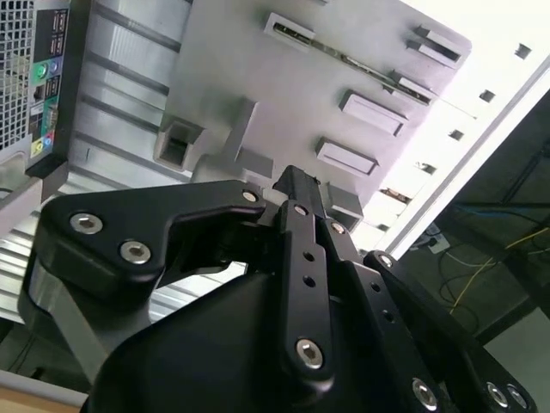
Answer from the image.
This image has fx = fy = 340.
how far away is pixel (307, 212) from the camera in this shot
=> I'd estimate 0.131 m.
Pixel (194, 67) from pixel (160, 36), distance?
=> It comes to 0.036 m.
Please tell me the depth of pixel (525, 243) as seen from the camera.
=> Its depth is about 1.340 m.
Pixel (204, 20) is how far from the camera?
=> Estimated at 0.268 m.
